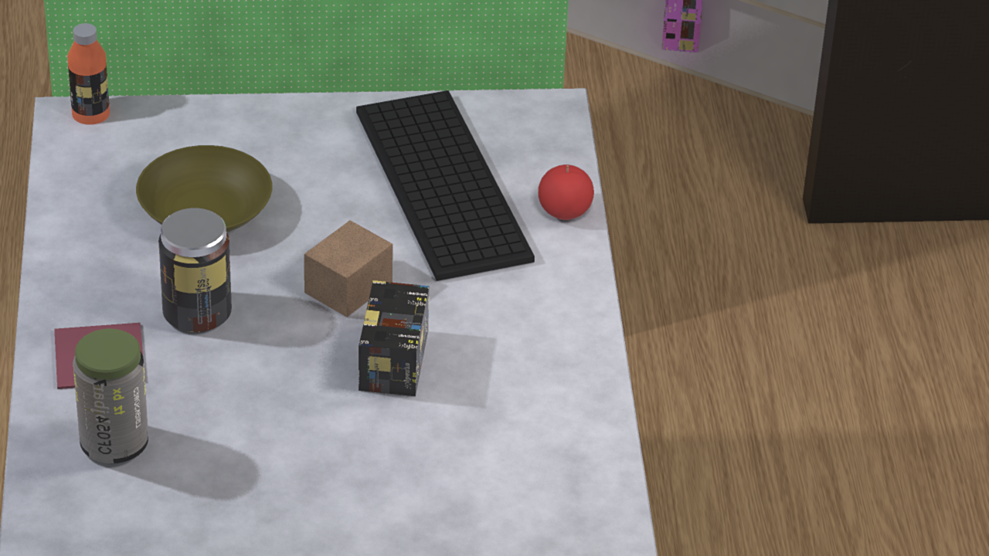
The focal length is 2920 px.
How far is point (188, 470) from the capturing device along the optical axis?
339.8 centimetres

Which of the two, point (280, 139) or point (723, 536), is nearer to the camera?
point (280, 139)

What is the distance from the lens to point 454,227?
3.719 metres

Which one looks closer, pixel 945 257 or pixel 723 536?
pixel 723 536

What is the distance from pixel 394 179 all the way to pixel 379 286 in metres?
0.287

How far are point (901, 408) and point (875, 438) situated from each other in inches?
3.38

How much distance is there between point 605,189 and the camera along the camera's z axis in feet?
16.734

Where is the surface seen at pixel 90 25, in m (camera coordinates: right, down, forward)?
(-0.528, -0.329, 3.817)

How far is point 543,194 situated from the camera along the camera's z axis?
3.734 m

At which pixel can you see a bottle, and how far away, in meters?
[88,77], 3.829 meters

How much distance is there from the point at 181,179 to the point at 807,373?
1.369m

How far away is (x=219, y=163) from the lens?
12.445 ft

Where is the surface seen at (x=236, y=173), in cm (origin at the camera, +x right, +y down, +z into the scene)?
(-33.5, -13.6, 378.6)

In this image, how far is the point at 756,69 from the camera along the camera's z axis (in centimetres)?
535.9

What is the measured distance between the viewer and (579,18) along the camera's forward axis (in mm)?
5463

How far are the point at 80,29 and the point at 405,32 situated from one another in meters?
0.651

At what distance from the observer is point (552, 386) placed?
11.570 ft

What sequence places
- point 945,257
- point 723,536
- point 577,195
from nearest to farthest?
point 577,195 < point 723,536 < point 945,257
